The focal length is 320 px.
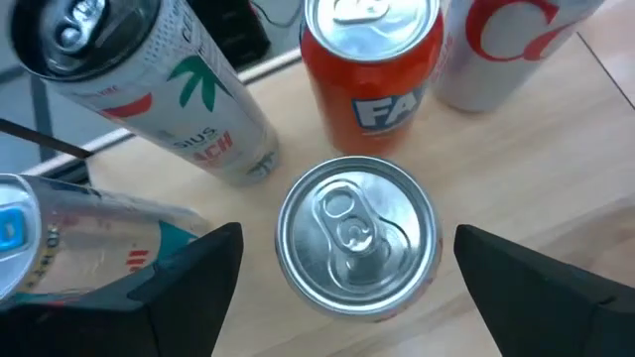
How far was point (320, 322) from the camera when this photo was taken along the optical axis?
222 mm

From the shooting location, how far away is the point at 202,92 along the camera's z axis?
0.433ft

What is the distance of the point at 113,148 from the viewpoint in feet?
0.894

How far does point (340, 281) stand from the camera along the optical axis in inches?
4.14

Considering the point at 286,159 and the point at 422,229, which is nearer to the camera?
the point at 422,229

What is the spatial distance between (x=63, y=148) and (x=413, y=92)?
0.880 ft

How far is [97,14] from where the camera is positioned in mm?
100

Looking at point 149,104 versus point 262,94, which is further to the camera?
point 262,94

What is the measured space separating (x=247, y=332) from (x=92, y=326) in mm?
202

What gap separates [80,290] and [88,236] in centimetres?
2.5

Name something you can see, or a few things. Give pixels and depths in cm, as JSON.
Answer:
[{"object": "silver can", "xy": [357, 233], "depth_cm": 10.8}, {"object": "orange Fanta can", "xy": [372, 73], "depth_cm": 12.8}]

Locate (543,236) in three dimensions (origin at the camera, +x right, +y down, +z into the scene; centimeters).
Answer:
(15.1, 3.7, 21.6)

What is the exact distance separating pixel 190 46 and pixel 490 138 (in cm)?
20.9

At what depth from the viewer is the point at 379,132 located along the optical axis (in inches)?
7.12

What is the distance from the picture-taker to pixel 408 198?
109mm

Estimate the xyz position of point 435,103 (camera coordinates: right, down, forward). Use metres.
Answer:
(0.087, -0.059, 0.245)

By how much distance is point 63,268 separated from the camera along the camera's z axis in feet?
0.404

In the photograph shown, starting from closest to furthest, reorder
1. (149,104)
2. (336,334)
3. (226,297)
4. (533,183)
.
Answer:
1. (226,297)
2. (149,104)
3. (533,183)
4. (336,334)
